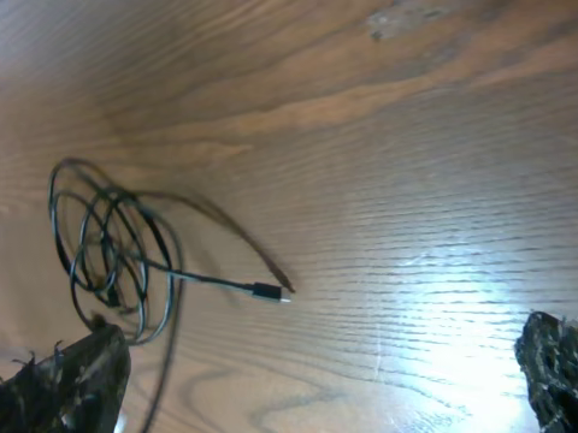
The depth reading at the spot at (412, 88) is 19.5 centimeters.
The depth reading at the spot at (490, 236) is 18.9 centimeters.
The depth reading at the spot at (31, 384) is 6.8 centimeters.
